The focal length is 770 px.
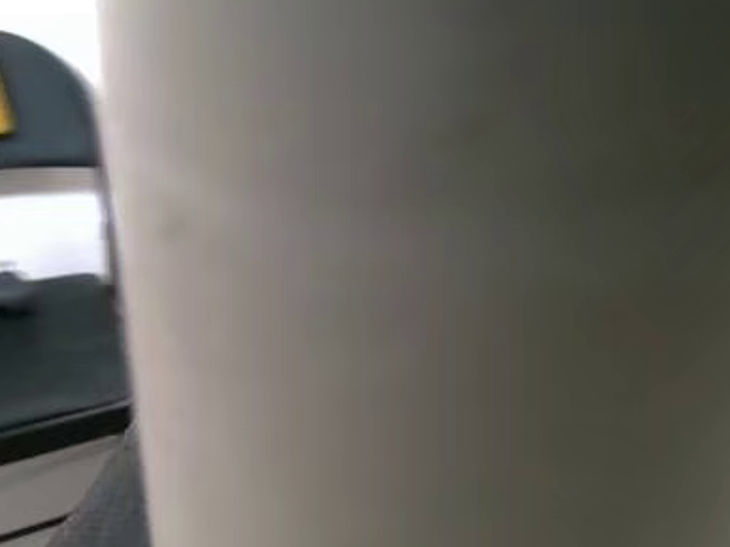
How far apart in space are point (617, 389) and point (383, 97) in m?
0.026

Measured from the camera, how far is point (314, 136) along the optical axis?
5.6 centimetres

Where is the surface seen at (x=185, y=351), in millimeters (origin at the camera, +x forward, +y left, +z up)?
(65, 15, -7)

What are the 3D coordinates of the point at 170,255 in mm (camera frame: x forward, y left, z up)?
(65, 17, 2)

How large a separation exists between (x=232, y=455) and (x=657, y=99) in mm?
41

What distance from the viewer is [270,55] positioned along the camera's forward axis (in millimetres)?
56

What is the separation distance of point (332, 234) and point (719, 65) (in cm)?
2.8

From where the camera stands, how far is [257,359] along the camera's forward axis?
0.060m

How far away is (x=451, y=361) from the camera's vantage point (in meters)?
0.056

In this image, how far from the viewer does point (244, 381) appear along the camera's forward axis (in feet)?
0.201

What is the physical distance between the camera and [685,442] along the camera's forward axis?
0.057 m

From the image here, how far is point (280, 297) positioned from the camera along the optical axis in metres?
0.059

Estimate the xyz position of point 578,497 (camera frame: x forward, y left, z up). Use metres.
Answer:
(0.058, -0.016, -0.017)

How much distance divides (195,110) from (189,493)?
0.033 meters

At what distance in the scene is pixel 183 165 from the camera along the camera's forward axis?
6.2 cm

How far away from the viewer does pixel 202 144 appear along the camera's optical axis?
0.060m
